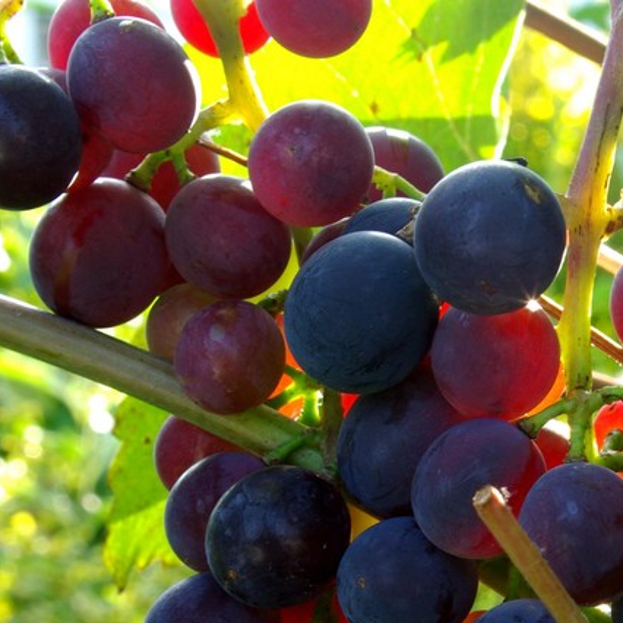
30 mm wide hole, the dark blue grape seen at column 360, row 313 pass or not -> yes
Along the viewing direction, how far away is the dark blue grape seen at column 360, row 313? -> It's about 210 mm away.
